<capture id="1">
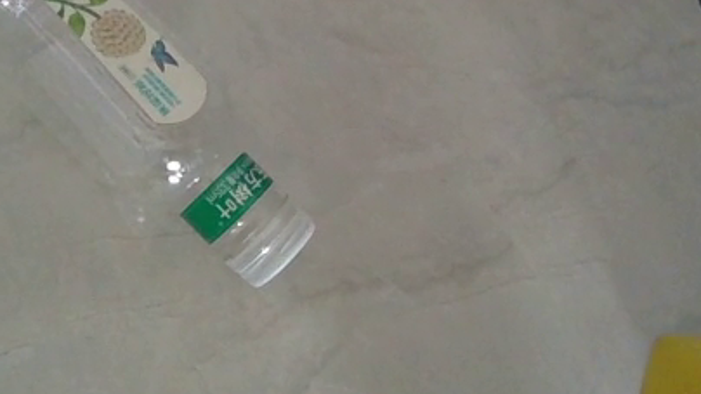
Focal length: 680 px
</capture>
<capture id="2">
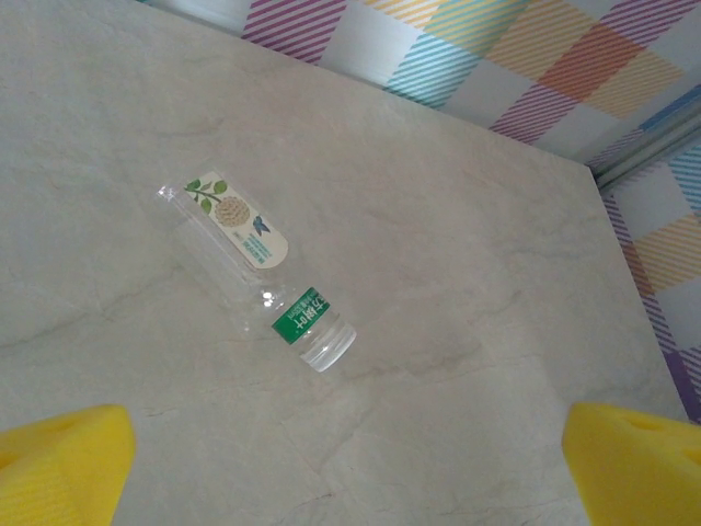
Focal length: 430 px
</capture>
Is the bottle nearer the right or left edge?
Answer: left
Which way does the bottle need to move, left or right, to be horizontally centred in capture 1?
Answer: right
